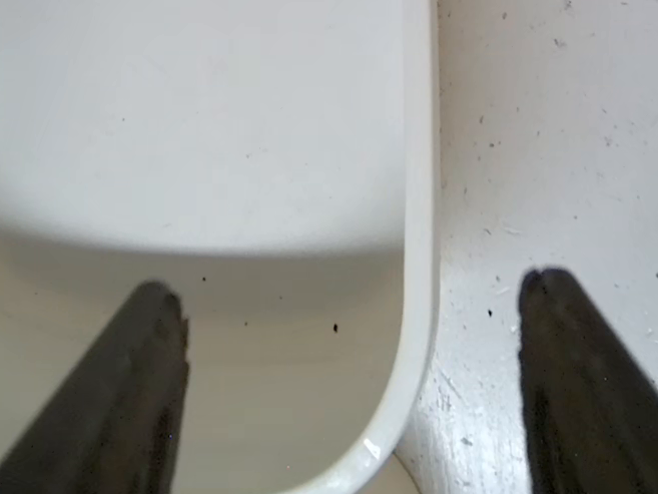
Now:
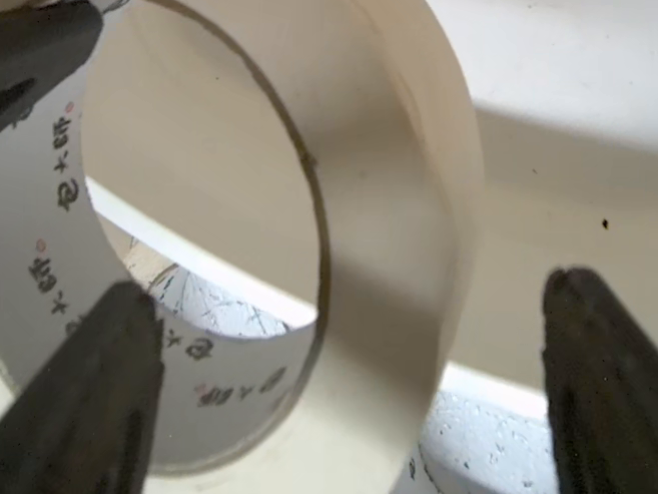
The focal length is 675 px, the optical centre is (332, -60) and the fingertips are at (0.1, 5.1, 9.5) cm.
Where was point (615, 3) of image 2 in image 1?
[303, 135]
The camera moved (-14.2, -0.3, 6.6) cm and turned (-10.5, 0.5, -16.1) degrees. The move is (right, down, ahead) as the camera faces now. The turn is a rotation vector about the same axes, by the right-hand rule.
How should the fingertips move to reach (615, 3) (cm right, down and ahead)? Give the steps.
Match in image 1: (303, 135)
Lens distortion: small
Corrected for the turn = (303, 135) rotated by (10.5, -0.5, 16.1) degrees = (264, -8)
Shift in x = 264 - 615 = -351 px
Pixels from centre = 264 - 332 = -68 px
Depth = (focal length * move right - pixels from centre * move ahead) / shift = (675 * (-14.2) - (-68) * 6.6) / (-351) = (-9585 - (-448.8)) / (-351) = -9136.2 / (-351) = 26.0 cm
Right of the camera = (x - centre x) * depth / focal length = (615 - 332) * 26.0 / 675 = 10.9 cm
Down from the camera = (y - centre y) * depth / focal length = (3 - (-60)) * 26.0 / 675 = 2.4 cm
Offset = (right, down, depth) - fingertips = (10.9, 2.4, 26.0) - (0.1, 5.1, 9.5) = (10.8, -2.7, 16.5) cm
If I closed now, would that point be between the fingertips? no
